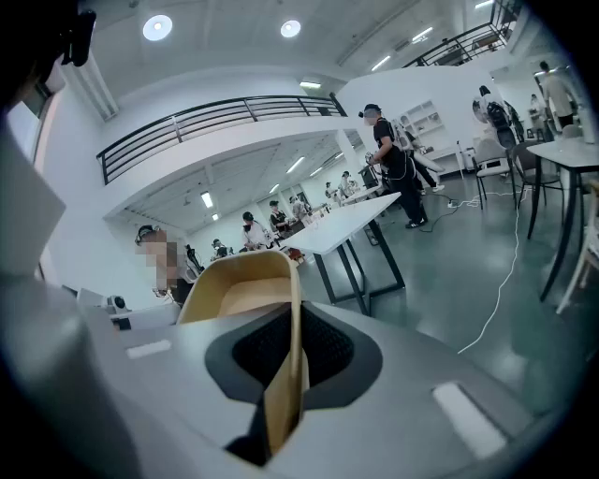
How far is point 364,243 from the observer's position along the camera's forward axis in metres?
2.119

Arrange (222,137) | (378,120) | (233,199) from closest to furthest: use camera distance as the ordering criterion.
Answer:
(378,120) → (222,137) → (233,199)

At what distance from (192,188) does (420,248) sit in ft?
14.836

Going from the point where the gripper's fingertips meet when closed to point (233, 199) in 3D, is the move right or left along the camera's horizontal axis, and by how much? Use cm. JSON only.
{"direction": "left", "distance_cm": 236.4}

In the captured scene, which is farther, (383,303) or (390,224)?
(390,224)

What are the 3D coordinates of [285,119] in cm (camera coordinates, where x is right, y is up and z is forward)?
(-33.1, 260.1, 259.9)

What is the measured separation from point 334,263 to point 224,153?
266.1cm

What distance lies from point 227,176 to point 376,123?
3.690 m

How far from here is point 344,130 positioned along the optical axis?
356.1 centimetres

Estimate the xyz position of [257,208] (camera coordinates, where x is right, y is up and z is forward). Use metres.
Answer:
(-1.690, 1.116, 5.369)

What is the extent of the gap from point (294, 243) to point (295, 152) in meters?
4.398

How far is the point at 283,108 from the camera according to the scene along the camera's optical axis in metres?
2.788

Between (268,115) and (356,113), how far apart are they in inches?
107.44

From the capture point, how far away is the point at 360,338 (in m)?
0.058

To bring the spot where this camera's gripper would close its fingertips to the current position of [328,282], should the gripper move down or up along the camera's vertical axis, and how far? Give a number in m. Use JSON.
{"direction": "down", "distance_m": 0.350}

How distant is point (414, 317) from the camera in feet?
2.403

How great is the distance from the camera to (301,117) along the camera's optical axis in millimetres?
2792

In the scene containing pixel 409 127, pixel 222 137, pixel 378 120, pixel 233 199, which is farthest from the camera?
pixel 233 199

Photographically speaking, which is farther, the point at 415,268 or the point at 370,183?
the point at 370,183

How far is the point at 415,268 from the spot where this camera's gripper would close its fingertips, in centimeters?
149.3

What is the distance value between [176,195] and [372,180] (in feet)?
15.371

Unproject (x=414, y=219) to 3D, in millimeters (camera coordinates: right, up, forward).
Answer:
(1529, 231, 1606)

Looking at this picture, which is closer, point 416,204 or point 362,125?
point 416,204

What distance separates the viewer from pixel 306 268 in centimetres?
236.2

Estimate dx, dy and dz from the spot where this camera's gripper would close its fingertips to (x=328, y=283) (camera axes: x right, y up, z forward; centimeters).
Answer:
(24.7, -35.8, 109.6)

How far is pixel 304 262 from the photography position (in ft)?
8.650

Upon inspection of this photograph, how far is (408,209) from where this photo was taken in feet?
5.159
